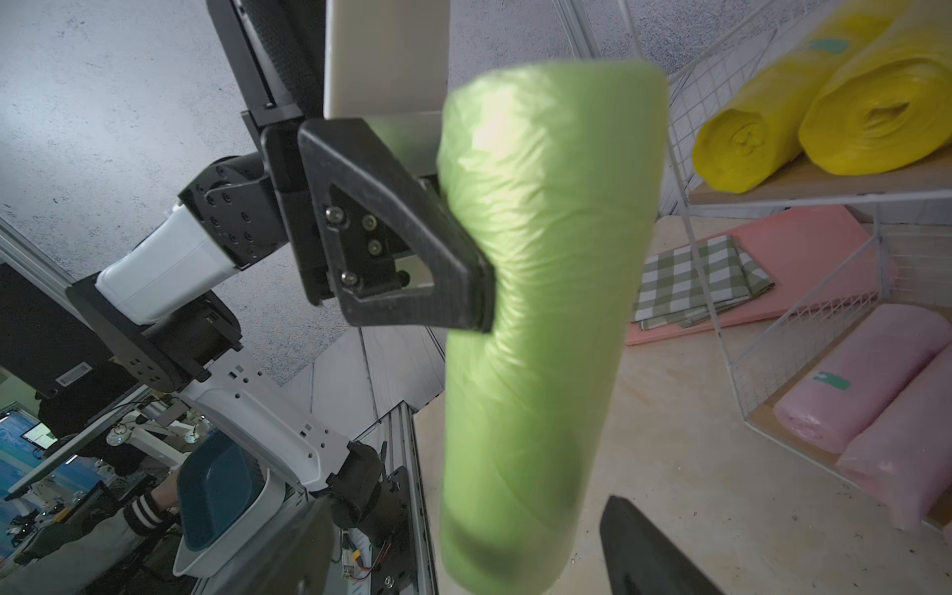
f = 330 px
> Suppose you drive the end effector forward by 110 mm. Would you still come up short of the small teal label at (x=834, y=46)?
Yes
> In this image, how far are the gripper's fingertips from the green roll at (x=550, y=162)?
Measured from the fingertips, the green roll at (x=550, y=162) is 9 cm away.
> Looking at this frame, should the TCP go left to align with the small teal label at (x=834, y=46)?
No
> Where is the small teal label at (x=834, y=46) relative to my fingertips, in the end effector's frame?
The hand-frame displacement from the fingertips to the small teal label at (x=834, y=46) is 19 cm right, 13 cm up and 15 cm forward.
